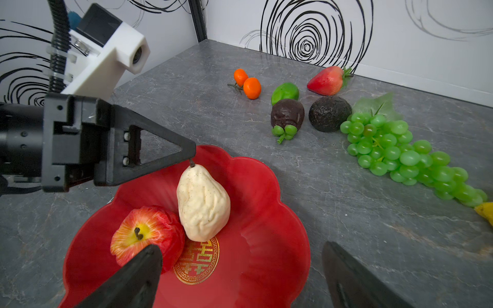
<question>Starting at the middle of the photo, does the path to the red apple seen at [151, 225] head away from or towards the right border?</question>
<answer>Away from</answer>
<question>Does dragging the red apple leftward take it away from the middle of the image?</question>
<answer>Yes</answer>
